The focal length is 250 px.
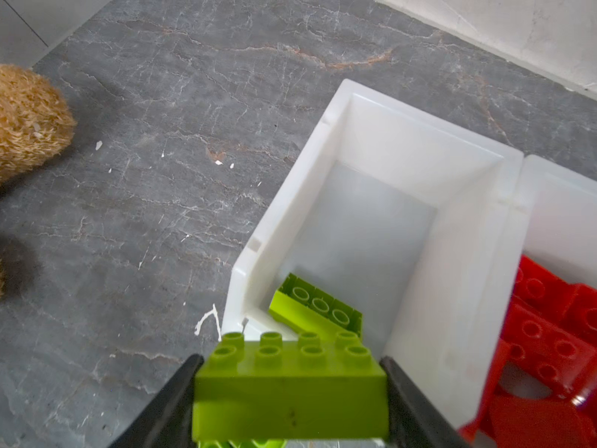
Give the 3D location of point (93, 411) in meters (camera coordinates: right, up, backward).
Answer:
(-0.155, -0.133, -0.186)

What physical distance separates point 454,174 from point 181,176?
0.766 feet

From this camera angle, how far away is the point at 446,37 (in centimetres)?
28.9

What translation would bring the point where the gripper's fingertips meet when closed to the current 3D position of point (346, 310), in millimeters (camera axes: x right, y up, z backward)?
(38, -10, -93)

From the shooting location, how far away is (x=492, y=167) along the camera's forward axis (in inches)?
6.19

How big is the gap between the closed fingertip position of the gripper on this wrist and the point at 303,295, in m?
0.089

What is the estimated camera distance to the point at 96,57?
29.2cm

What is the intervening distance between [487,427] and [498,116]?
25.4 centimetres

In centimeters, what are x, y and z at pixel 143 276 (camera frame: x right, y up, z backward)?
(-13.5, -4.3, -21.5)

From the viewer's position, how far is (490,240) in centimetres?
13.7

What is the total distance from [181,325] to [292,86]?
0.246 meters

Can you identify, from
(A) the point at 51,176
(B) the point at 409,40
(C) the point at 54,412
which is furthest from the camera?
(B) the point at 409,40

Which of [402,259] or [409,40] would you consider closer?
[402,259]

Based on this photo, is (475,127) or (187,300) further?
(475,127)

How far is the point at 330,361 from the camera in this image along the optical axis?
9.0 centimetres

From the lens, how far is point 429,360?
0.127 metres

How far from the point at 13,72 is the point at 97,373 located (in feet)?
0.764

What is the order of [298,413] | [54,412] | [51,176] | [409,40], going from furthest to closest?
1. [409,40]
2. [51,176]
3. [54,412]
4. [298,413]

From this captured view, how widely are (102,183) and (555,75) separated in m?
0.490

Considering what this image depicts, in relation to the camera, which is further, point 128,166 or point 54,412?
point 128,166

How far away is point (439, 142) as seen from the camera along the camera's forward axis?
16.5 centimetres

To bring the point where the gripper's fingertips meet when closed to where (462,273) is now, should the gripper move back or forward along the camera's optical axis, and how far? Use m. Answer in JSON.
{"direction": "forward", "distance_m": 0.040}

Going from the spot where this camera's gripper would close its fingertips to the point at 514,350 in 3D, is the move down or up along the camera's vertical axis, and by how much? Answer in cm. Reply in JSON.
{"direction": "down", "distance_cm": 2.2}

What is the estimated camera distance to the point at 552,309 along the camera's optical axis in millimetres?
175

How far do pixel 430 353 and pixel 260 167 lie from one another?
0.631ft

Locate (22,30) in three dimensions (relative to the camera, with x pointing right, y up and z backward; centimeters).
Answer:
(-37.1, 24.5, -32.9)

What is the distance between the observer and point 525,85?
268 millimetres
